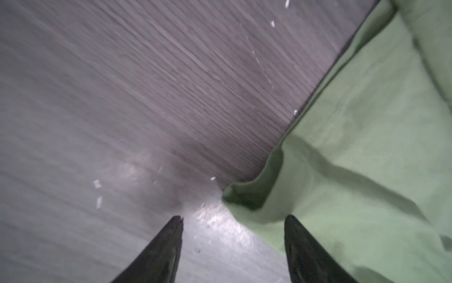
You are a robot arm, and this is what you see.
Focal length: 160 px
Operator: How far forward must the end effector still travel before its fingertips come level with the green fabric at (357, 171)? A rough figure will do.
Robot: 0.03 m.
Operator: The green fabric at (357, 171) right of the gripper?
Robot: Yes.
